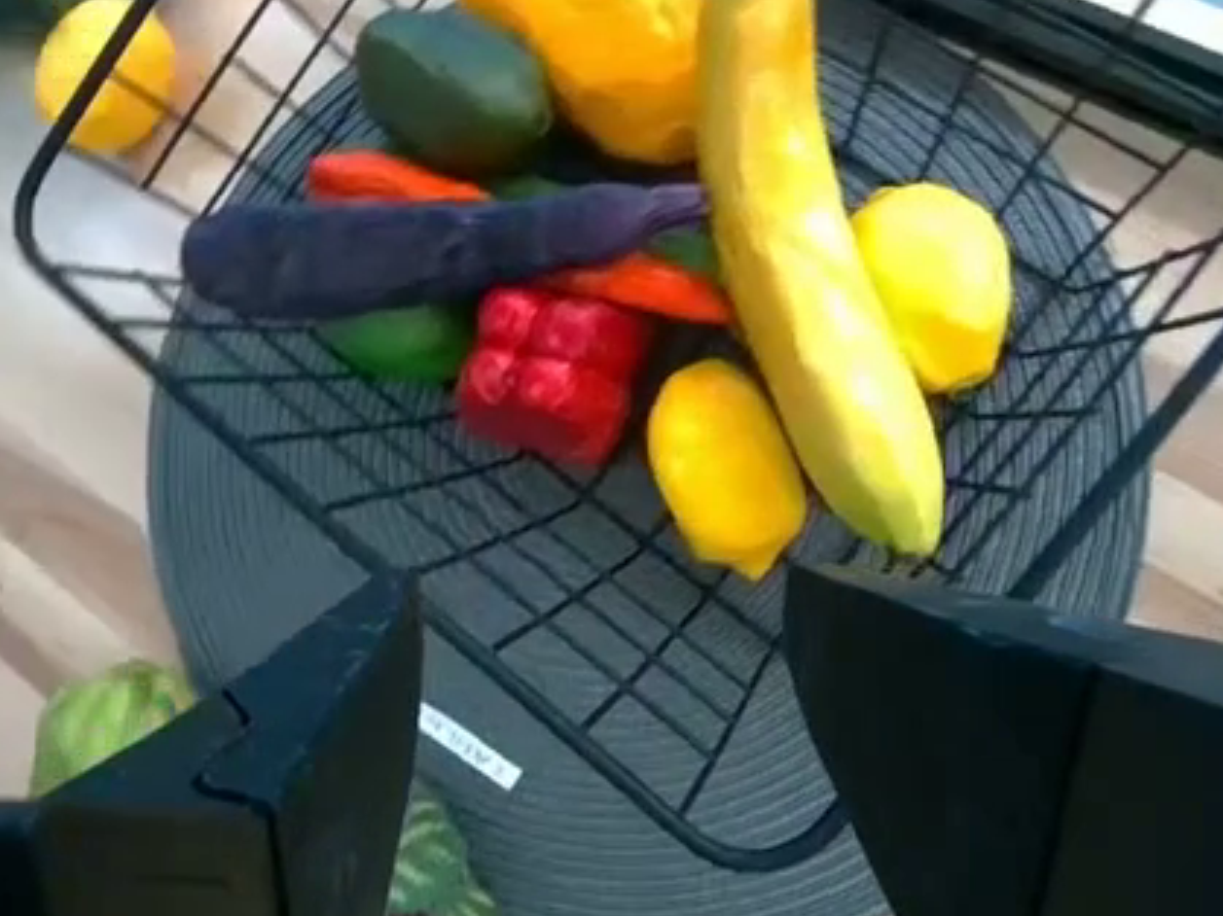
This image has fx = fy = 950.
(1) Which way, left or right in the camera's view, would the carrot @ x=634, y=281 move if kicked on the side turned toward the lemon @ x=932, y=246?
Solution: left
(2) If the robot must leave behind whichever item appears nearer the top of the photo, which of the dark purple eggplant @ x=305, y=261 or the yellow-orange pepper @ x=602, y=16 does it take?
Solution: the dark purple eggplant
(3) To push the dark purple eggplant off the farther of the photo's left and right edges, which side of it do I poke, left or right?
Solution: left
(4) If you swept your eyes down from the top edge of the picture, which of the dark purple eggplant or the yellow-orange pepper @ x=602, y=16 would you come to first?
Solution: the yellow-orange pepper
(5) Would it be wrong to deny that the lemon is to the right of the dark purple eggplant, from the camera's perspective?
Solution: yes
